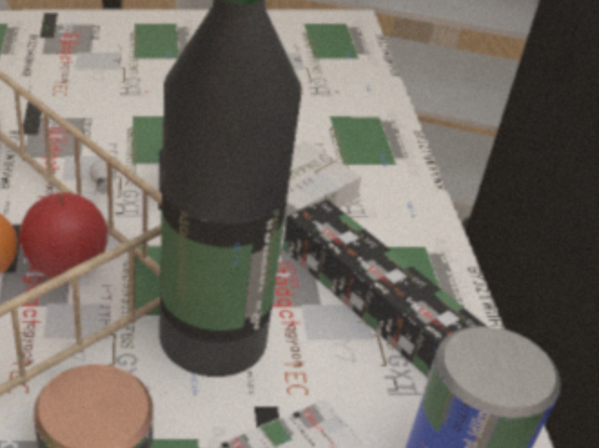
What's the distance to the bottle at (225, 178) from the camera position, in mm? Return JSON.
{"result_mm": 560}
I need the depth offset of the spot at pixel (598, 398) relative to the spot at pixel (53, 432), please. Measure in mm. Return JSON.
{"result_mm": 484}
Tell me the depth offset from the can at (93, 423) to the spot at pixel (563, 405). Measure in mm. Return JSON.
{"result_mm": 553}
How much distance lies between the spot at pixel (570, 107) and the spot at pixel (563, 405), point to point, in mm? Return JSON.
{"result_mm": 359}
